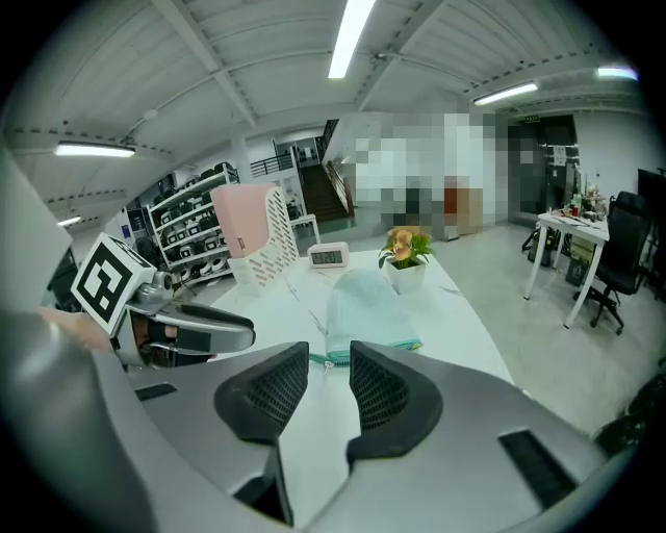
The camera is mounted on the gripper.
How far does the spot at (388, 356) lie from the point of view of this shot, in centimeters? Depth: 7.7 centimeters.
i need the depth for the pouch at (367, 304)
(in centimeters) 27.3 centimeters from the camera.
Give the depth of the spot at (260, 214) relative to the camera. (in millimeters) 444 millimeters from the camera.
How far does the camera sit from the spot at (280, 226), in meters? I'd estimate 0.529 meters.
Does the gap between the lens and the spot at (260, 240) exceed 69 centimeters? No.
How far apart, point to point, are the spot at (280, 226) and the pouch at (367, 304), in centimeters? Close to 40.9 centimeters.
